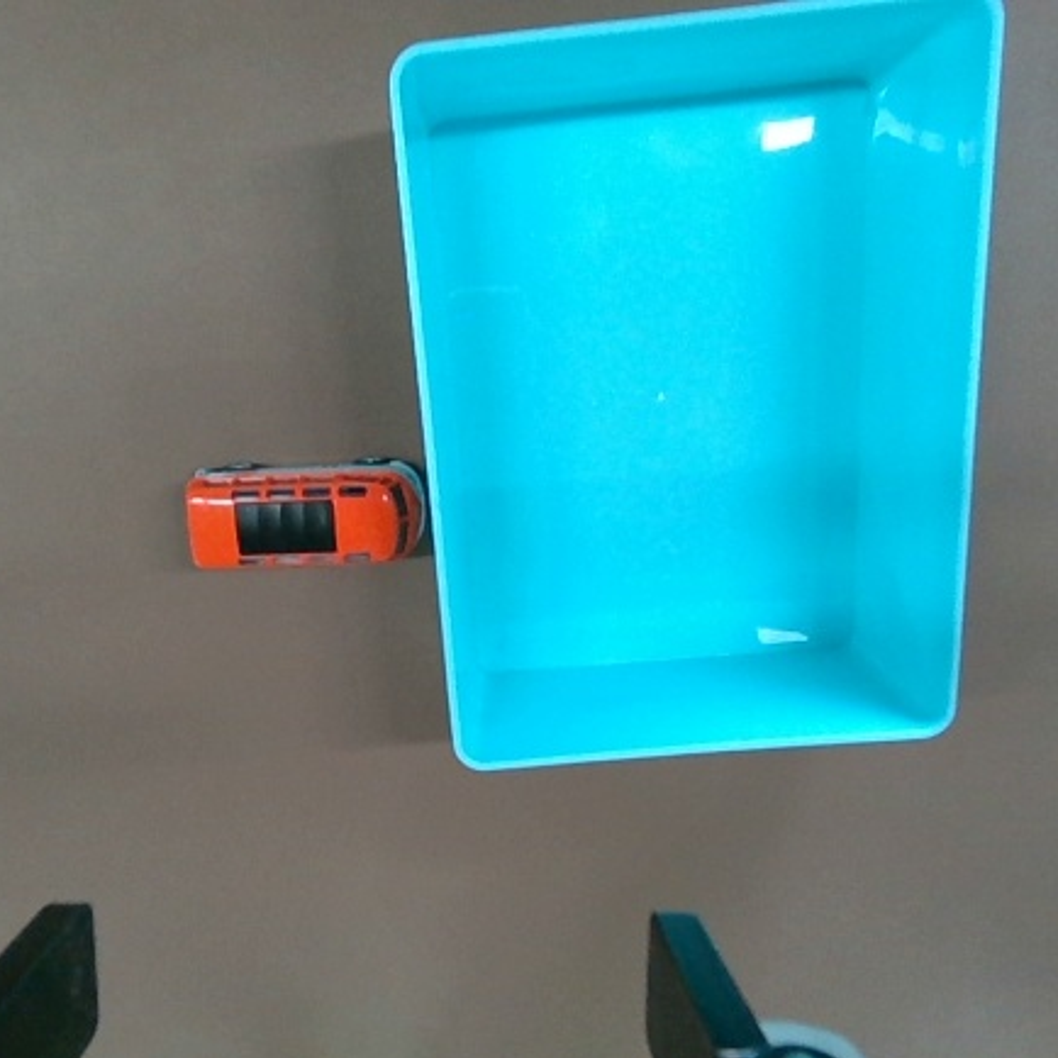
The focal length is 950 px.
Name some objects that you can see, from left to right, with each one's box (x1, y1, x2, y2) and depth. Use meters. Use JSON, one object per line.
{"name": "orange toy bus", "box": [185, 458, 427, 568], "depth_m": 0.477}
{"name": "blue plastic bin", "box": [392, 0, 1002, 768], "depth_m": 0.493}

